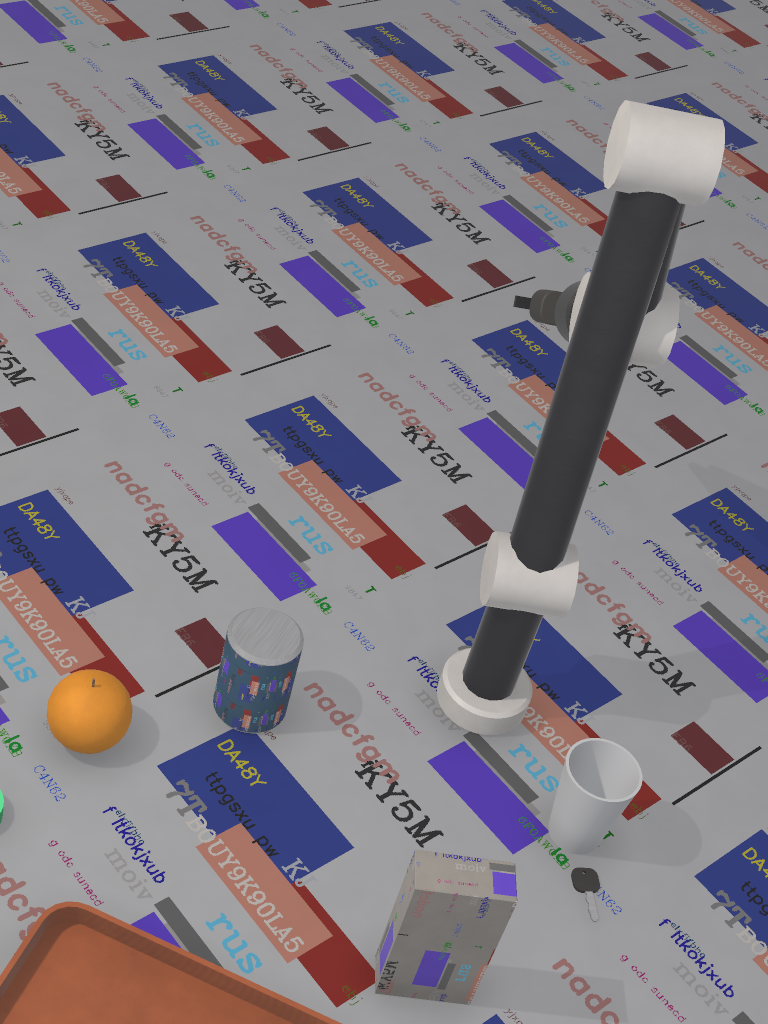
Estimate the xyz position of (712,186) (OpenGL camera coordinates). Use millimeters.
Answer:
(264, 262, -1288)

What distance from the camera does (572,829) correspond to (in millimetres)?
1526

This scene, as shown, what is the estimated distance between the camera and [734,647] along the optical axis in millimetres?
1811

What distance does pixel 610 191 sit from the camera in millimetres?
2505

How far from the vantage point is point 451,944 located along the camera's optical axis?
1.344m

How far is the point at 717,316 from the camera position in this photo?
2306 mm

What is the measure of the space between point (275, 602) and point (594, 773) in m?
0.391

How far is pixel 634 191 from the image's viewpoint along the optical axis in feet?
4.279

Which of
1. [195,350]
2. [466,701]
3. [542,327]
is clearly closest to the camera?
[466,701]

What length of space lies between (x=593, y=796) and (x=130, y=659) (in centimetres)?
48.3

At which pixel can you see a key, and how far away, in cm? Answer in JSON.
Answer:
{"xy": [587, 887], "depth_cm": 152.3}

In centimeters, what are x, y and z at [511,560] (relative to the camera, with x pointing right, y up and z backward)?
(12.0, -4.6, -150.8)

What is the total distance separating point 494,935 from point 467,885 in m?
0.063

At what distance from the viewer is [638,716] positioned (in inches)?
67.05

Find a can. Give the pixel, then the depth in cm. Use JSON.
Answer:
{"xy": [257, 669], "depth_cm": 151.0}

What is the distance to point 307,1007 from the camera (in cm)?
134.5

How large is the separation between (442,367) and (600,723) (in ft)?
1.937

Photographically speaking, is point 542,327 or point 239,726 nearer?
point 239,726

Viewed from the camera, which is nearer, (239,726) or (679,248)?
(239,726)
